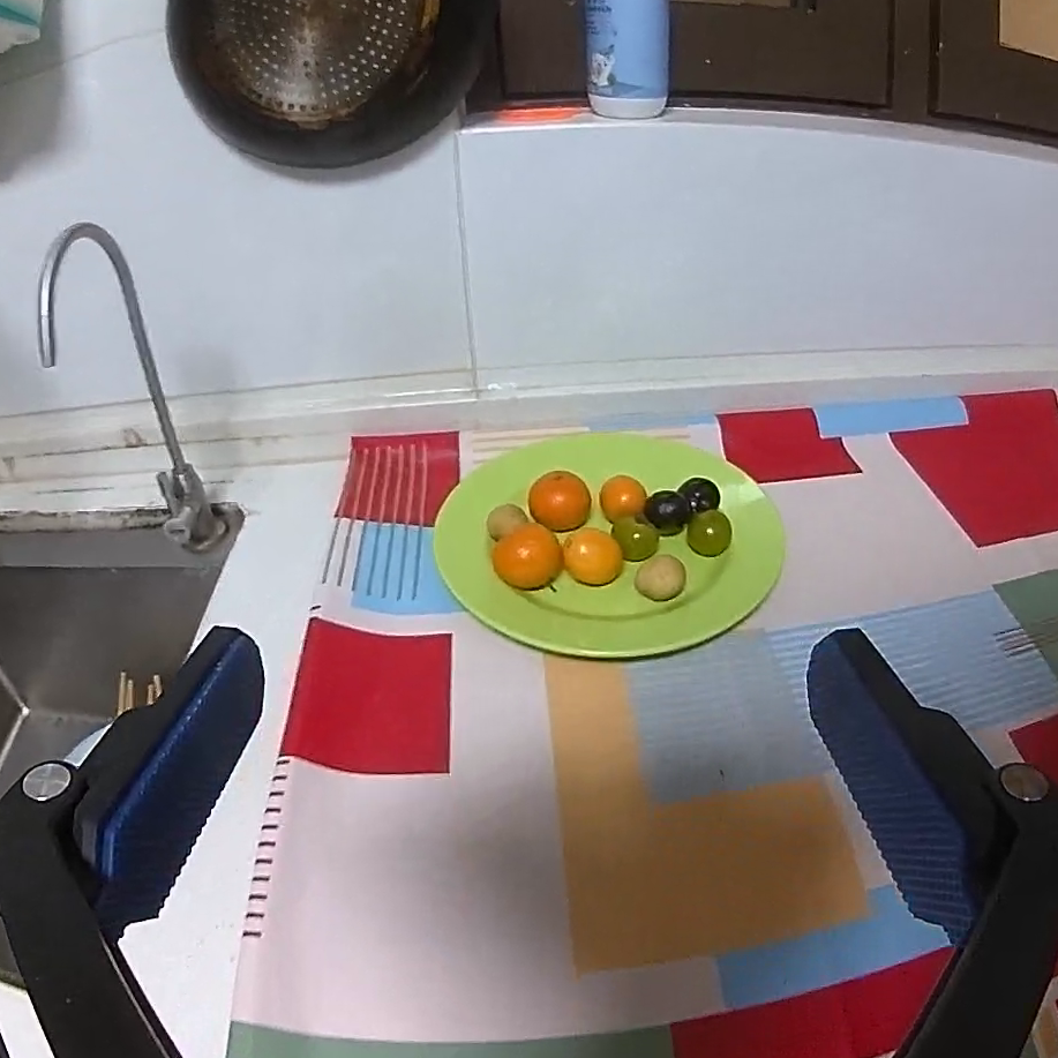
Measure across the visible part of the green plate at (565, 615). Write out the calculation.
Physical size ≈ 21.3 cm
Edges: (433, 541), (783, 551)
Apparent size = √((783 − 433)² + (551 − 541)²) = 350 px
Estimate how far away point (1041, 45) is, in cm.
47.4
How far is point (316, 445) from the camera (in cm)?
54.8
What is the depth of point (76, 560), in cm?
47.1
